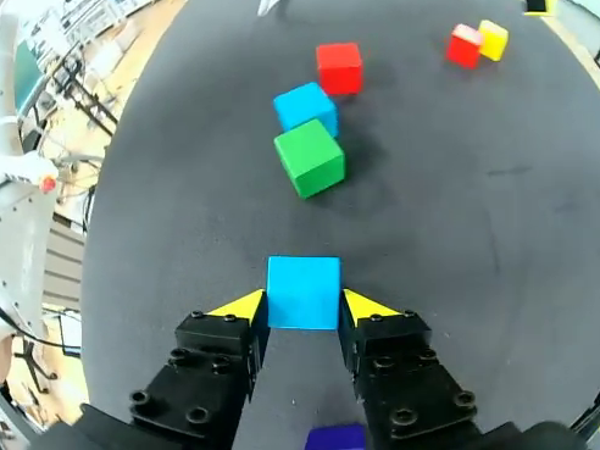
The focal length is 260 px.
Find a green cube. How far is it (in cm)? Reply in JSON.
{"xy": [311, 154], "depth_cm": 13.7}
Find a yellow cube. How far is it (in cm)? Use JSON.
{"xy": [495, 37], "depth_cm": 17.1}
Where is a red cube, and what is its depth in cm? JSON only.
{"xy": [338, 59], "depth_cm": 16.6}
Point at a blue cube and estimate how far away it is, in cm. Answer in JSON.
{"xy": [303, 284], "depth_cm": 9.9}
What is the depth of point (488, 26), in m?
0.175
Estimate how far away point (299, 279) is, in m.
0.100
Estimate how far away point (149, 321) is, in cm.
13.8
